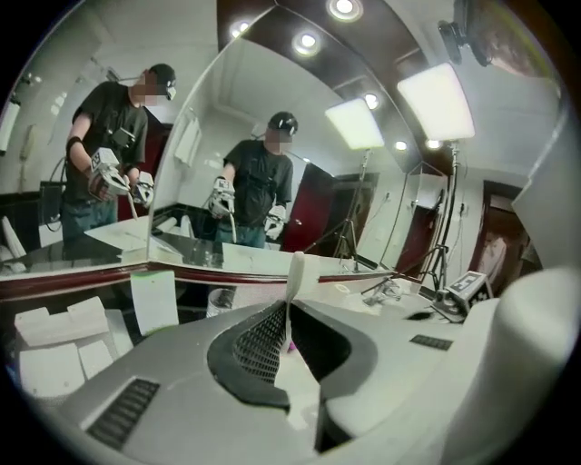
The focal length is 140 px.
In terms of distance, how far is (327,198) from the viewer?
6.890ft

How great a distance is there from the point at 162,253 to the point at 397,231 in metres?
1.788

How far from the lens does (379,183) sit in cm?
149.0

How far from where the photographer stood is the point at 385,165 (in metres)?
1.445

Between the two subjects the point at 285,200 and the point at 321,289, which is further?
the point at 285,200

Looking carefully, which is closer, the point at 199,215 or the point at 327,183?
the point at 199,215

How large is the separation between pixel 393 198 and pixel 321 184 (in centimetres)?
102.3

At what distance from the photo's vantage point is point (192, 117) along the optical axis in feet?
2.428

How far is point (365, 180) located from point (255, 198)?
5.154 feet

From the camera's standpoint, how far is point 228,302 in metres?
0.319

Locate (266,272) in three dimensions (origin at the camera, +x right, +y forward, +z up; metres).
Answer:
(-0.064, 0.404, -0.131)

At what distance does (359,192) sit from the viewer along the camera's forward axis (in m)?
0.972

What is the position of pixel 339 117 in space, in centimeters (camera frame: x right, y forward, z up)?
(35.0, 74.2, 76.2)

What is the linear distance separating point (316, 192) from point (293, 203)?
42.1 cm

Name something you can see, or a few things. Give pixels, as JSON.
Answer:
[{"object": "toothbrush", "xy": [295, 281]}]

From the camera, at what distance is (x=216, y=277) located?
12.64 inches

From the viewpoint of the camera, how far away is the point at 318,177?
76.62 inches

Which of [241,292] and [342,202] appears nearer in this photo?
[241,292]
